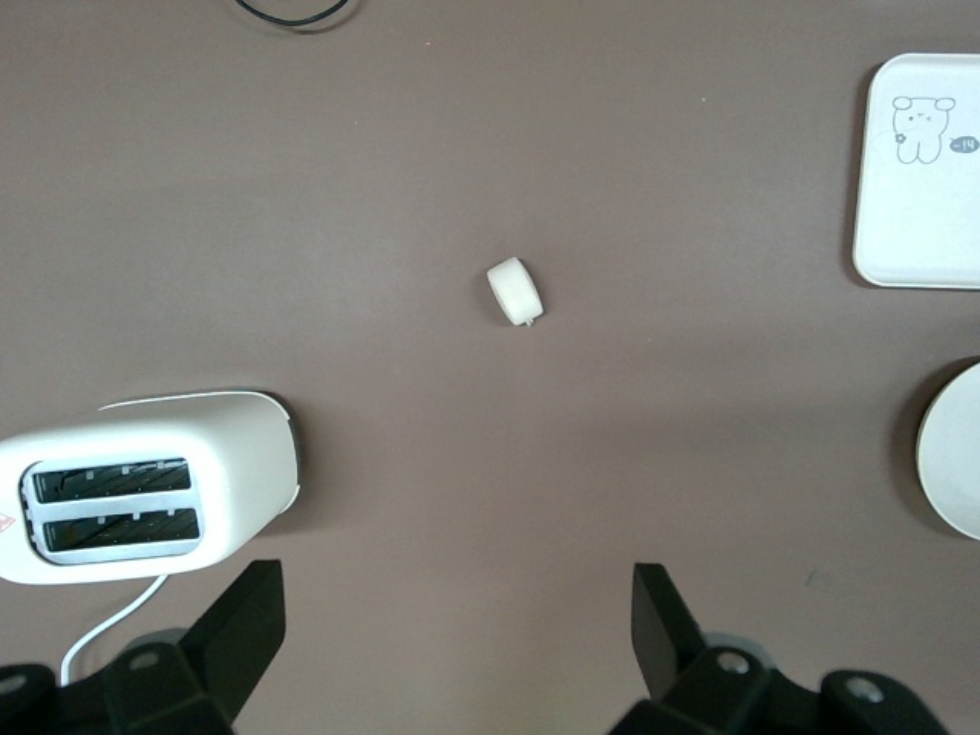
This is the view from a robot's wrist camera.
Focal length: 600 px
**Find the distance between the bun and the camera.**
~22.1 in

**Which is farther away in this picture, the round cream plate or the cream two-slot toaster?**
the round cream plate

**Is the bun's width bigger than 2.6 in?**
no

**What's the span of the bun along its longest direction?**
~2.5 in

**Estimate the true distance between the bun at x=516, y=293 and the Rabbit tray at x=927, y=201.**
~16.5 in

